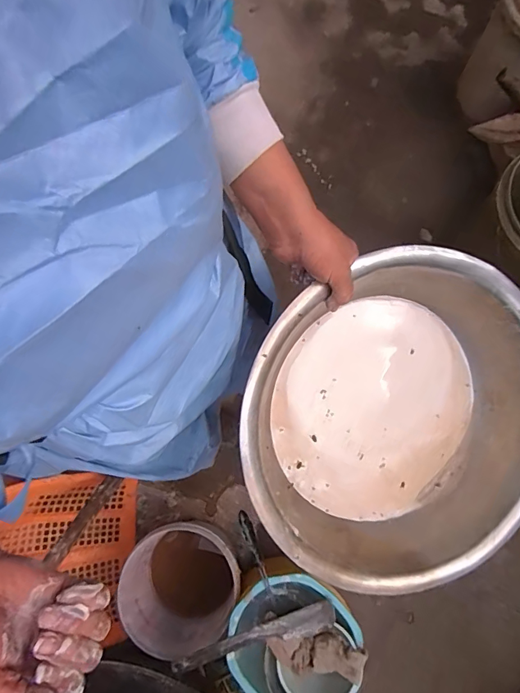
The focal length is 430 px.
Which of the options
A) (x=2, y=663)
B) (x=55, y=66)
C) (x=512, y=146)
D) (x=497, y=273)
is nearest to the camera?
(x=55, y=66)

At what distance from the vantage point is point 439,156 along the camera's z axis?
53.51 inches

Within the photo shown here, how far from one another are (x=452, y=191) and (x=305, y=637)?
1.26m

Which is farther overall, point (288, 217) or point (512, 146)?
point (512, 146)

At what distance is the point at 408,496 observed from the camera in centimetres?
53.6

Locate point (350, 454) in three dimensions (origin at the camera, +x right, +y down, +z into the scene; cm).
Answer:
(10.7, 12.9, 51.2)

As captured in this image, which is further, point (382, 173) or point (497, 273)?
point (382, 173)

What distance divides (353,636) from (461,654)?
0.48 m

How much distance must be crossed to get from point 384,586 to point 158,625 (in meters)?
0.74

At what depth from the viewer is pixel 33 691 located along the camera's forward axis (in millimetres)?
253

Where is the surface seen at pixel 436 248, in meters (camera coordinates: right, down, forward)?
(0.178, -0.099, 0.440)

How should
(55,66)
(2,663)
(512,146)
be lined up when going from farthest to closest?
(512,146) → (2,663) → (55,66)

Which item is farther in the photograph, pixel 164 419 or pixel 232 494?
pixel 232 494

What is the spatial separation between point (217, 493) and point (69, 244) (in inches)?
42.85

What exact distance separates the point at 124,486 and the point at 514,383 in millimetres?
978

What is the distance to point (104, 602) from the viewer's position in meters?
0.30

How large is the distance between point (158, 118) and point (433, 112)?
1466 mm

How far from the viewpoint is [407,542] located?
503mm

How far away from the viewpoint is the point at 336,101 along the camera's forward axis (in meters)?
1.42

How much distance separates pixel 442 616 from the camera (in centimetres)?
115.4

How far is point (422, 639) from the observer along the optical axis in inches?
44.80

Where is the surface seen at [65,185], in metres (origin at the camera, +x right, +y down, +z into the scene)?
(-0.081, -0.067, 0.182)

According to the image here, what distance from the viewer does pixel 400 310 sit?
1.663 feet
